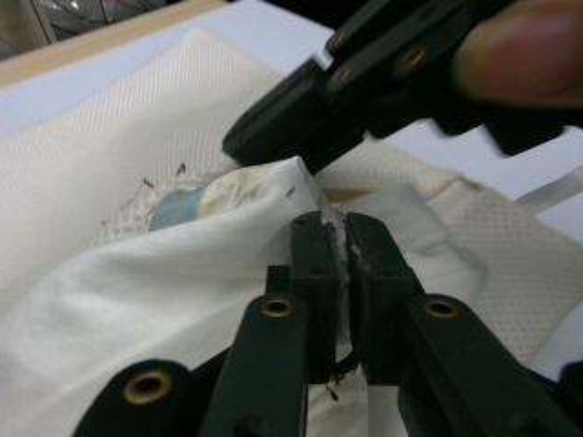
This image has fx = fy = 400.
1. Could you check which is nearer to the camera, pixel (521, 343) or pixel (357, 235)?
1) pixel (521, 343)
2) pixel (357, 235)
2
2. Tell me if pixel (274, 306) is nearer to the camera than 4.8 cm.
1) No
2) Yes
1
3. distance camera pixel (183, 101)
1) 19.4 cm
2) 70.4 cm
3) 36.9 cm
3
4. Would pixel (434, 306) be farther from the viewpoint than pixel (30, 106)?
1) No
2) Yes
1
5. What's the camera depth reading for pixel (179, 157)?
1) 47.6 cm
2) 32.0 cm
3) 21.5 cm
4) 70.8 cm
2
6. Could you work out the distance between pixel (521, 343) and pixel (30, 106)?
1) 94.0 cm
2) 63.2 cm
3) 42.5 cm
4) 28.5 cm
3
